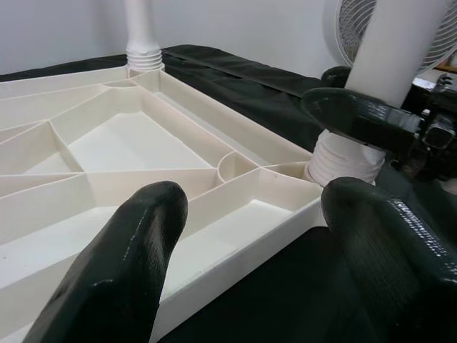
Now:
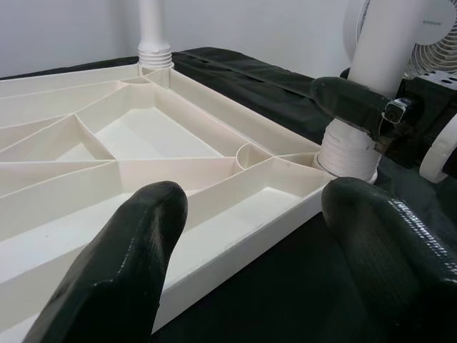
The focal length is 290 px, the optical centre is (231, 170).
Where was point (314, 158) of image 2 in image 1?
[305, 169]
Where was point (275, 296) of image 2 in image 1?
[259, 322]
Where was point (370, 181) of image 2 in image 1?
hidden
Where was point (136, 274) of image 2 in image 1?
on the gripper
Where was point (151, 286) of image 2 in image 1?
on the gripper
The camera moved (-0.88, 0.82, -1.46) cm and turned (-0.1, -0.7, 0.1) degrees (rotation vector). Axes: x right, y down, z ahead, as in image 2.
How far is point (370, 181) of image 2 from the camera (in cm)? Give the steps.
Match in image 1: hidden, so can't triangulate
Estimated depth ≈ 24.1 cm
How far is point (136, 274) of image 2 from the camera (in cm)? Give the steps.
Match in image 1: it moves with the camera, so can't triangulate
Estimated depth ≈ 6.0 cm
